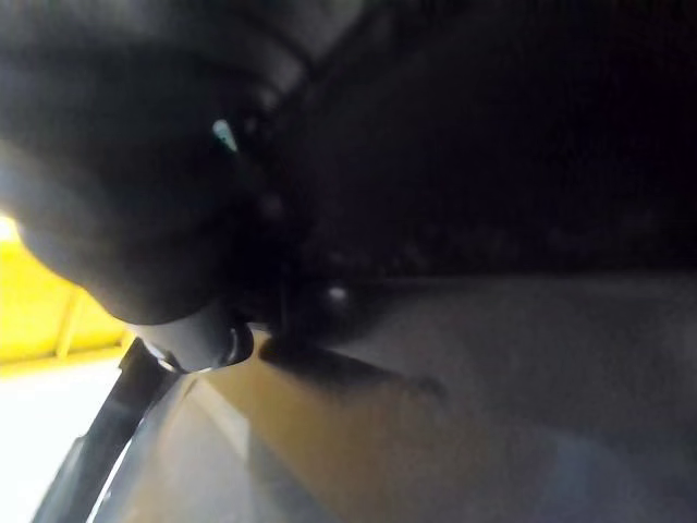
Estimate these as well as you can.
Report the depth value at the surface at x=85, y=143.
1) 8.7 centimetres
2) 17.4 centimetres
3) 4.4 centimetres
3)
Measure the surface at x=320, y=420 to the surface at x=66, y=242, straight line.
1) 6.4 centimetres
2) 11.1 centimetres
1)
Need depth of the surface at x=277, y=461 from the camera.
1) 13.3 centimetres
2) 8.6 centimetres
2)
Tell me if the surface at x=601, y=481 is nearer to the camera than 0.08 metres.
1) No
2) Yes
2)
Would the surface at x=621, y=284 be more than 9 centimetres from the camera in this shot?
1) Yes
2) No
2)
